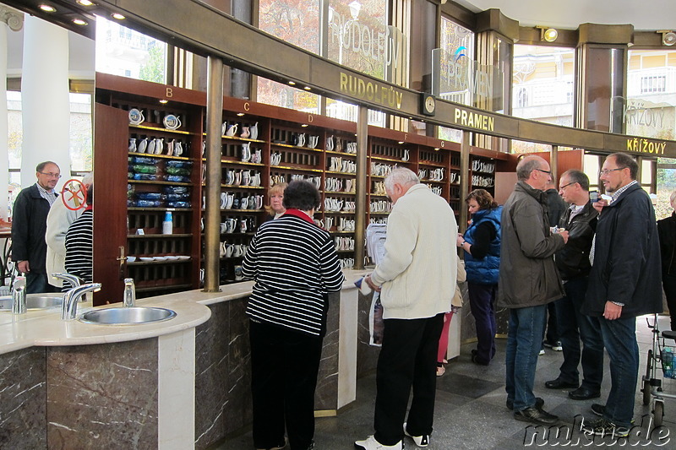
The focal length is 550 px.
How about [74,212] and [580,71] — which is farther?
[580,71]

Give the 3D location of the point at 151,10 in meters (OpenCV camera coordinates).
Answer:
(-0.96, -1.11, 2.84)

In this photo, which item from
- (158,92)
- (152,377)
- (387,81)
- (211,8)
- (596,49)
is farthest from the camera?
(596,49)

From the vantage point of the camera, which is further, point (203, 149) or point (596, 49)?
point (596, 49)

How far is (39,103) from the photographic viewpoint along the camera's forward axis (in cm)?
313

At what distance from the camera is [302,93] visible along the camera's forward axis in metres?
7.96

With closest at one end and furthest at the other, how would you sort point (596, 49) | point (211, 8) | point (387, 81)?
point (211, 8) → point (387, 81) → point (596, 49)

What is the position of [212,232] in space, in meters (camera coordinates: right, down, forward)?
(-0.80, 0.05, 3.53)

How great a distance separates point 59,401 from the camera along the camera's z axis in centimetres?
237

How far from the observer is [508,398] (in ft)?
13.0

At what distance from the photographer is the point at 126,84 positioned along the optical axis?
19.0 feet

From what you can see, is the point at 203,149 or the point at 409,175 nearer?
the point at 409,175

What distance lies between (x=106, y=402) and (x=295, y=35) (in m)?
4.57

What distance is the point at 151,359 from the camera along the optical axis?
8.34 ft

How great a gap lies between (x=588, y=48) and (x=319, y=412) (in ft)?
39.1

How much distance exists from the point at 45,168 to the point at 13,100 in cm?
40

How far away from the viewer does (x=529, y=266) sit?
3697mm

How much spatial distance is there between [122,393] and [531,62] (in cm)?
1296

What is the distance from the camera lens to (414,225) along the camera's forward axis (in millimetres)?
3021

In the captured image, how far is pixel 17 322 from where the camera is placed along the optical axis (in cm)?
263

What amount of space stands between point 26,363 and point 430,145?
8.18 meters

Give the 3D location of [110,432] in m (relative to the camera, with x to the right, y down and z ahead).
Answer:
(-1.01, 0.92, 2.43)

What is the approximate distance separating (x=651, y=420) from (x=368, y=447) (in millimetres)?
2026
